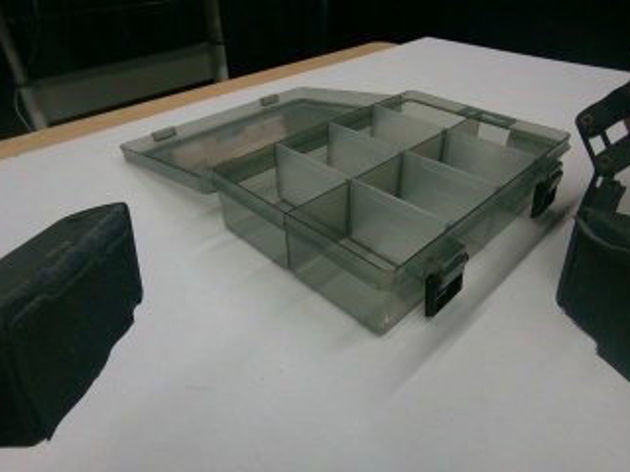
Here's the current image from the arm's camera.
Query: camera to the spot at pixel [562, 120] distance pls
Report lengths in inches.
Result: From where the picture was taken, the spot at pixel [562, 120] is about 15.9 inches away.
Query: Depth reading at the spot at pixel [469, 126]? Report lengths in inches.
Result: The camera's distance to the spot at pixel [469, 126] comes out to 12.1 inches.
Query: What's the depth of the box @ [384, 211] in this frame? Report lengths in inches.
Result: The estimated depth of the box @ [384, 211] from the camera is 8.9 inches.
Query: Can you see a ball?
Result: No.
